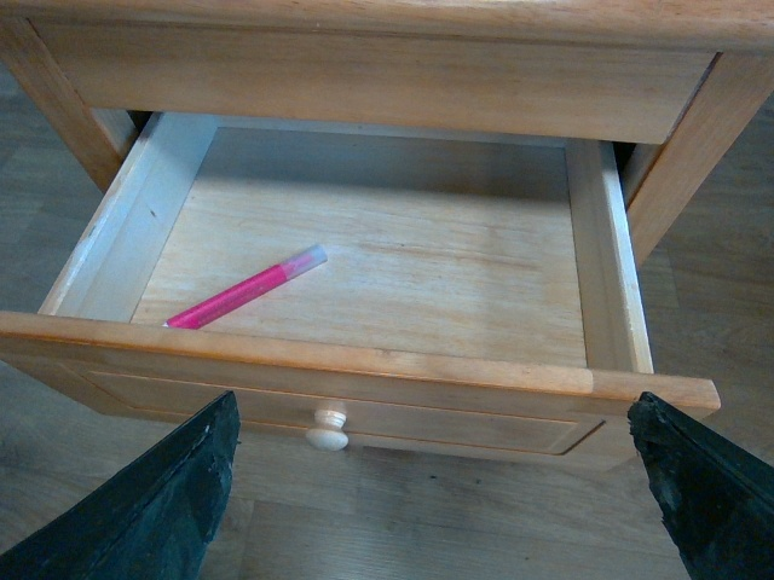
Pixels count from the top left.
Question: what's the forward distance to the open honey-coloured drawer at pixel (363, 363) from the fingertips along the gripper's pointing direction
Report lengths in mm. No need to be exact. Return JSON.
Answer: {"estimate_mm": 95}

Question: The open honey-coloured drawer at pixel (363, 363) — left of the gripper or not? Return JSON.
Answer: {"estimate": true}

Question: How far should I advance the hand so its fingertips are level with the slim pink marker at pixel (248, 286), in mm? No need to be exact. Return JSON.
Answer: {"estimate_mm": 233}

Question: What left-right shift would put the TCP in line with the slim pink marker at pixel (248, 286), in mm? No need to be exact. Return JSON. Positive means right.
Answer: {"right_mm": -111}

